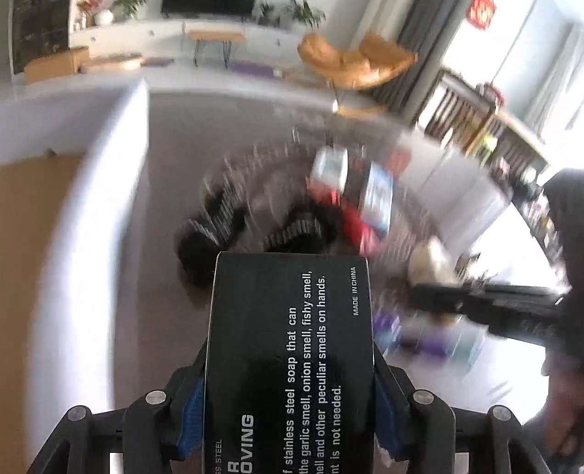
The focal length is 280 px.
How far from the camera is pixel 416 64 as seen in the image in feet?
6.92

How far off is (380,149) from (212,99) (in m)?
0.36

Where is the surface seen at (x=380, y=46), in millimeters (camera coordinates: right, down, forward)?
(766, -1689, 1990)

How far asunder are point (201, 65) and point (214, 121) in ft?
7.37

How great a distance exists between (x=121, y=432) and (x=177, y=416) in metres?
0.02

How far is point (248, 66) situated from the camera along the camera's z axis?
2.30 m

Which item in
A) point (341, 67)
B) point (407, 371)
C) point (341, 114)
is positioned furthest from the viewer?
point (341, 67)

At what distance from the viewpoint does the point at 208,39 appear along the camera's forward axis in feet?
6.47

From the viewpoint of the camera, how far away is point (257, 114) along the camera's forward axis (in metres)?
0.51

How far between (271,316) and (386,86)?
116.63 inches

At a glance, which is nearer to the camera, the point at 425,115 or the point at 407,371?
the point at 407,371

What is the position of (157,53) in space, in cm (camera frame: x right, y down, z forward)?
(-124.7, -180.3, 207.3)

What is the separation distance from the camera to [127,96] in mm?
248

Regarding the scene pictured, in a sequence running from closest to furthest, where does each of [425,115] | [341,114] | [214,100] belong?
[214,100]
[341,114]
[425,115]

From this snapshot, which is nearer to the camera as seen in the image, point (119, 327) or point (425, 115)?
point (119, 327)

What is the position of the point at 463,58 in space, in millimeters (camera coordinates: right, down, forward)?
(1591, -1739, 1918)

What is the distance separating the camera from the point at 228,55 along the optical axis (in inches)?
88.74

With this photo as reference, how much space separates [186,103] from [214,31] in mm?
2296

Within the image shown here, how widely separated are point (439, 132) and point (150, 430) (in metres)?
2.72

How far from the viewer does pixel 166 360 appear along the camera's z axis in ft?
0.62

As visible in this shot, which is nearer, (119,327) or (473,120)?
(119,327)

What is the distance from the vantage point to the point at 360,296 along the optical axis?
9.9cm

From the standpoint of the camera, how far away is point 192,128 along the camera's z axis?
1.366ft
